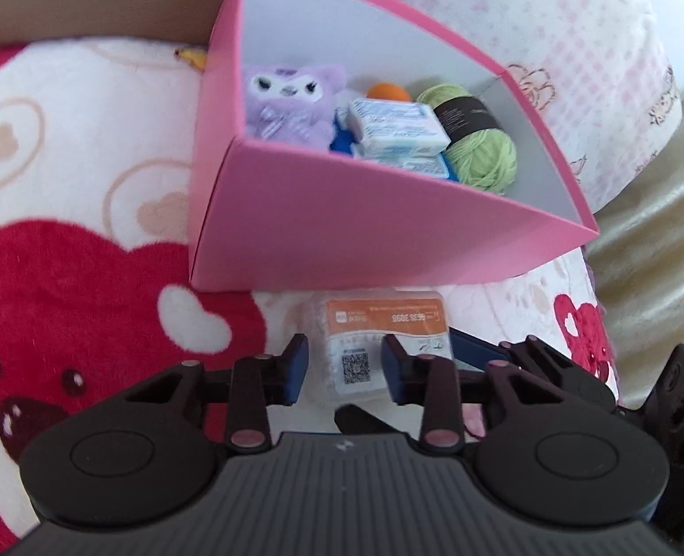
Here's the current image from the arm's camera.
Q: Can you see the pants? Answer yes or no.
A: No
